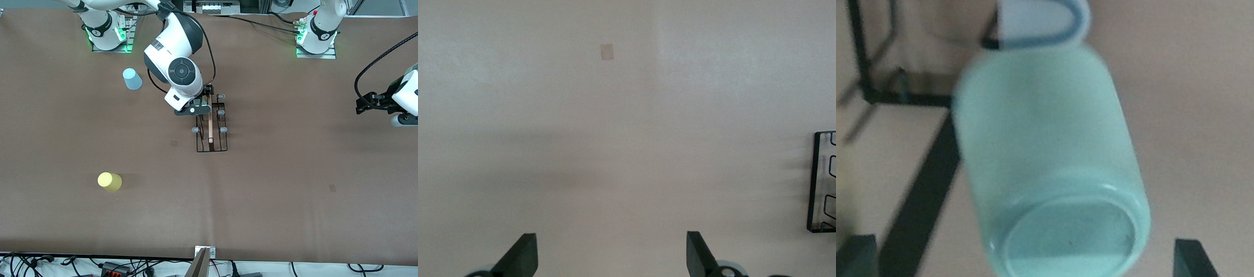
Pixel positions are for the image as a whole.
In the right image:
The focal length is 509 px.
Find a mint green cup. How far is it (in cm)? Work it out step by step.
Pixel: (1049, 168)
Opposite edges: (971, 189), (1132, 149)
Apparent span = sqrt((1132 - 971)^2 + (189 - 149)^2) = 166 px
True span ≈ 6.1 cm
Depth = focal length * true span / apparent span = 509 * 6.1 / 166 = 18.7 cm
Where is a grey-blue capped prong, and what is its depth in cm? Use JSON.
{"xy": [1040, 12], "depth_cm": 13.8}
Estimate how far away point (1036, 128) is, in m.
0.185
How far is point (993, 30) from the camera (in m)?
0.146
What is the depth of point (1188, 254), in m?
0.135
